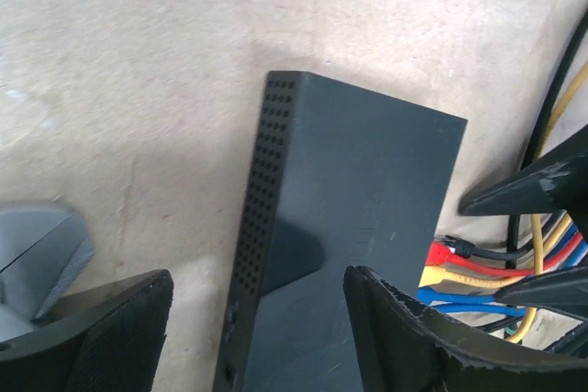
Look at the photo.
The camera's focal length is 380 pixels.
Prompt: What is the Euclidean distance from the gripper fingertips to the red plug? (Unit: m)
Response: about 0.120 metres

